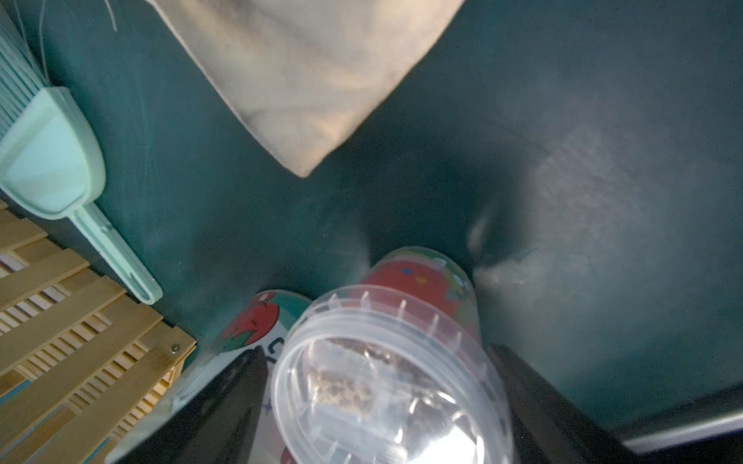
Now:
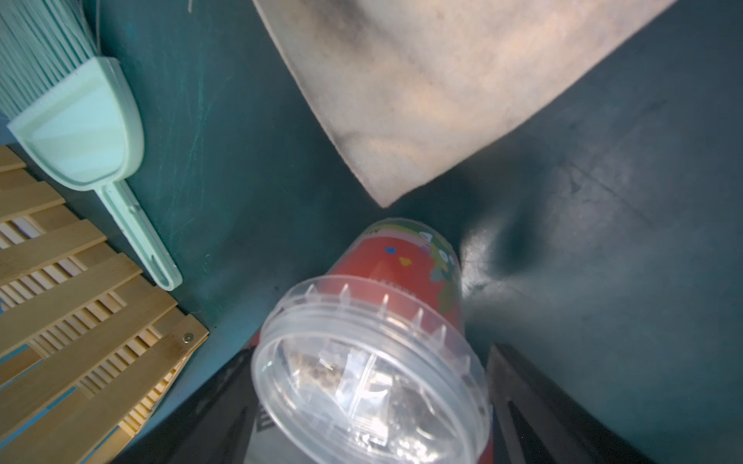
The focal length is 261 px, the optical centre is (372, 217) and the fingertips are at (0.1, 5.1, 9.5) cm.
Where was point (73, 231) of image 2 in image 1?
[56, 261]
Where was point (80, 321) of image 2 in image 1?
[66, 343]
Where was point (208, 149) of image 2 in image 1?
[159, 159]
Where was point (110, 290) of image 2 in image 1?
[95, 311]
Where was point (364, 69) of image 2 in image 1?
[261, 50]
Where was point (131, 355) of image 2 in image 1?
[119, 370]
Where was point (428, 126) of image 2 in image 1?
[324, 93]
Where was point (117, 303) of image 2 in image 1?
[102, 322]
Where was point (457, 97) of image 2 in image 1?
[344, 62]
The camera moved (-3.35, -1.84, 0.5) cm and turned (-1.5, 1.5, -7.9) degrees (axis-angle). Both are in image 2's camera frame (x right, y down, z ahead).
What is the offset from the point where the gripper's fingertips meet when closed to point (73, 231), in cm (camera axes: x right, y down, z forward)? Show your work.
In image 1: (56, 261)
Lens distortion: small
Without the rotation = (56, 261) rotated by (1.5, -1.5, 7.9) degrees = (37, 210)
Disparity in x = 37 − 73 = -36 px
Pixels from centre = 37 − 372 = -335 px
Depth = (focal length × move right − pixels from centre × move ahead) / disparity = (261 × (-3.35) − (-335) × 0.5) / (-36) = (-874.35 − (-167.5)) / (-36) = -706.85 / (-36) = 19.6 cm
Right of the camera ≈ -22.6 cm
Down from the camera ≈ 1.1 cm
From the fingertips = (right, down, depth) − fingertips = (-22.6, 1.1, 19.6) − (0.1, 5.1, 9.5) = (-22.7, -4.0, 10.1) cm
Would the fingertips close on that exact spot? no
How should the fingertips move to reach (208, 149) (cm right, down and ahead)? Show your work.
In image 1: (159, 159)
Lens distortion: small
Without the rotation = (159, 159) rotated by (1.5, -1.5, 7.9) degrees = (157, 120)
Disparity in x = 157 − 208 = -51 px
Pixels from centre = 157 − 372 = -215 px
Depth = (focal length × move right − pixels from centre × move ahead) / disparity = (261 × (-3.35) − (-215) × 0.5) / (-51) = (-874.35 − (-107.5)) / (-51) = -766.85 / (-51) = 15.0 cm
Right of the camera ≈ -9.5 cm
Down from the camera ≈ -3.6 cm
From the fingertips = (right, down, depth) − fingertips = (-9.5, -3.6, 15.0) − (0.1, 5.1, 9.5) = (-9.6, -8.7, 5.5) cm
Would the fingertips close on that exact spot? no
